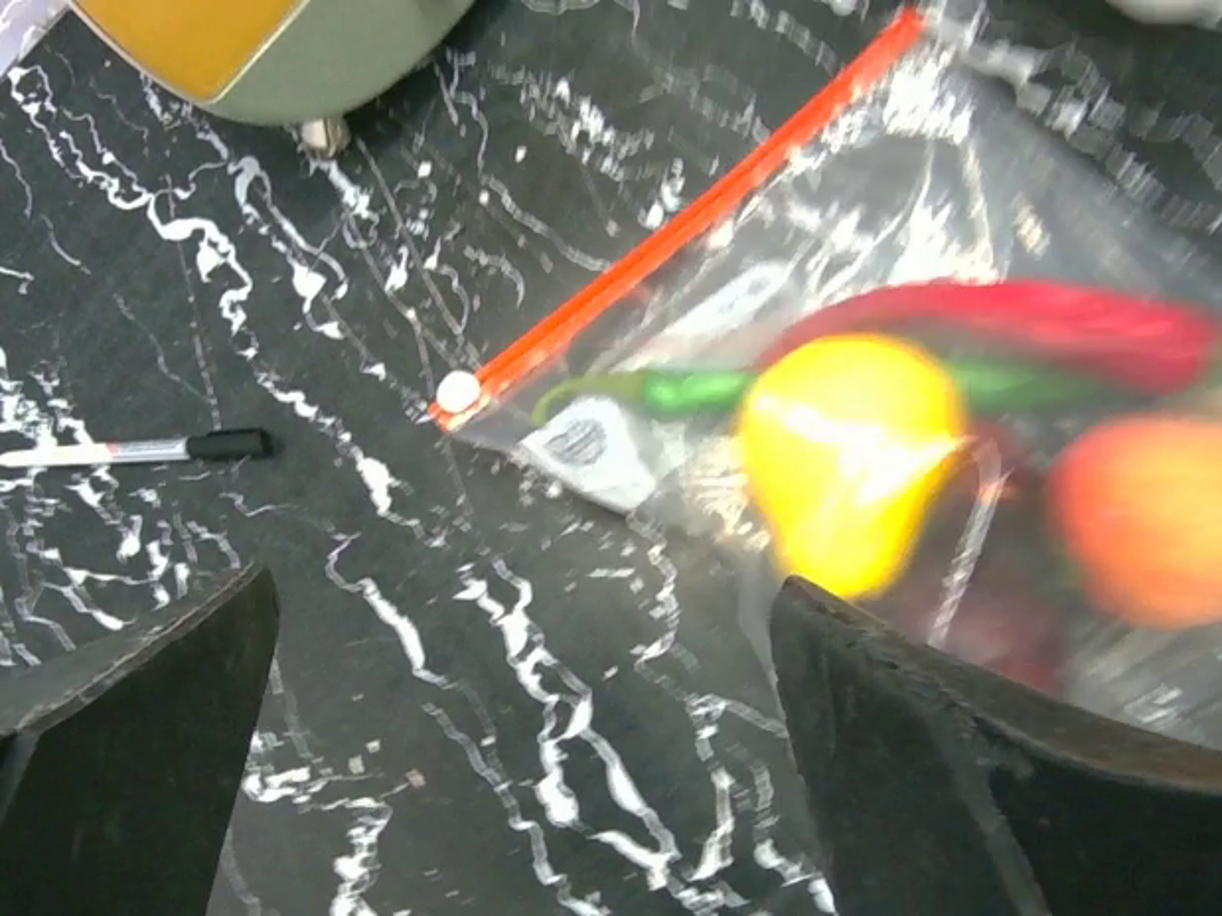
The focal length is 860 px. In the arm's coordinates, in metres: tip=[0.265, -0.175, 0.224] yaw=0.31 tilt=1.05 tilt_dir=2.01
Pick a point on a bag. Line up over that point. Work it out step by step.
Bag: at (936, 340)
Where the gripper would land: (645, 610)
Offset right in the image ≈ 0.114 m
Offset up in the image ≈ 0.100 m
Image right, in the arm's axes = (cos(yaw), sin(yaw)) = (cos(0.31), sin(0.31)) = (0.952, 0.305)
Image up, in the arm's axes = (-sin(yaw), cos(yaw)) = (-0.305, 0.952)
Move = offset right × image right + offset up × image up = 0.114 × (0.952, 0.305) + 0.100 × (-0.305, 0.952) = (0.078, 0.130) m
Target = tip + move = (0.265, -0.175) + (0.078, 0.130) = (0.343, -0.045) m
Length of the move = √(0.078² + 0.130²) = 0.152 m
Lined up before the move (within 0.02 m)? 0.152 ≥ 0.02, so no
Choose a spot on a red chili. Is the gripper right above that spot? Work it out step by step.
Red chili: at (1140, 340)
Where the gripper would land: (645, 610)
Offset right in the image ≈ 0.184 m
Offset up in the image ≈ 0.096 m
Image right, in the arm's axes = (cos(yaw), sin(yaw)) = (cos(0.31), sin(0.31)) = (0.952, 0.305)
Image up, in the arm's axes = (-sin(yaw), cos(yaw)) = (-0.305, 0.952)
Move = offset right × image right + offset up × image up = 0.184 × (0.952, 0.305) + 0.096 × (-0.305, 0.952) = (0.146, 0.148) m
Target = tip + move = (0.265, -0.175) + (0.146, 0.148) = (0.411, -0.027) m
Length of the move = √(0.146² + 0.148²) = 0.208 m
Lined up (within 0.02 m)? 0.208 ≥ 0.02, so no
